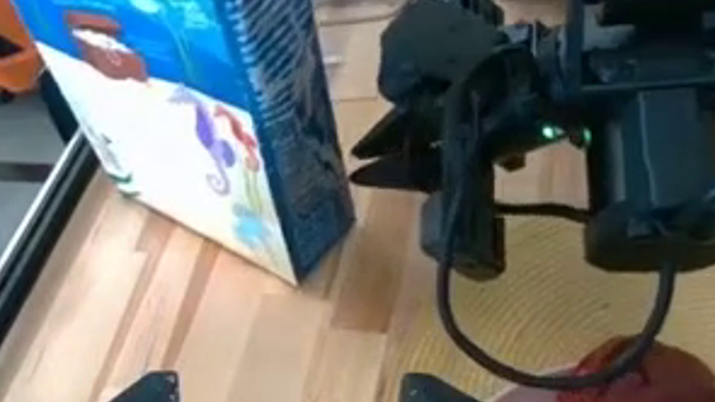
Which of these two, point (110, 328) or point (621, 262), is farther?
point (110, 328)

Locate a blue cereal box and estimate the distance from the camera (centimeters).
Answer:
[163, 37], 44.5 centimeters

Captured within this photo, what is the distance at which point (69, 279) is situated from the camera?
1.917 feet

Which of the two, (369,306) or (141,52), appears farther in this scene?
(369,306)

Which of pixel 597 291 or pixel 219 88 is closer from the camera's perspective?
pixel 219 88

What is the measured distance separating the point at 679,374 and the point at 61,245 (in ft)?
1.486

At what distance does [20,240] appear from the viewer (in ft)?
1.969

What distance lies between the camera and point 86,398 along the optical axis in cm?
50.6

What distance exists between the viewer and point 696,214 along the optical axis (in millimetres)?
351

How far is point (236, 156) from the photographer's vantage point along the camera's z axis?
48.4cm

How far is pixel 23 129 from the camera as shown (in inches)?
90.84

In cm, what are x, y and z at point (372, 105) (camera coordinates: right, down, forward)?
(0.9, -7.8, 67.2)

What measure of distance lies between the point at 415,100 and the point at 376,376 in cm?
17.7

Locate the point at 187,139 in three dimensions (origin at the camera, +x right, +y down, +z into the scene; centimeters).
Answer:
(-11.1, -4.0, 50.7)

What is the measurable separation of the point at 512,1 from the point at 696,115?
402 millimetres

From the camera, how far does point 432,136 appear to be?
1.525 ft

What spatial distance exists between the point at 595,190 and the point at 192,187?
278 mm

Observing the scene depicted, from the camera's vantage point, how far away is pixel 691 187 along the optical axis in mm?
351
